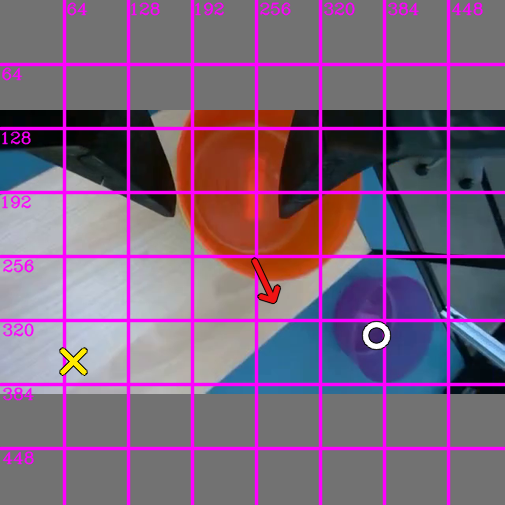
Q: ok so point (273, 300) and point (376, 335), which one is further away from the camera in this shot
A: Point (376, 335)
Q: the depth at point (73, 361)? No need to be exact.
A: 7 in
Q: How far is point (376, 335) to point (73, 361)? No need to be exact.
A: 12 in
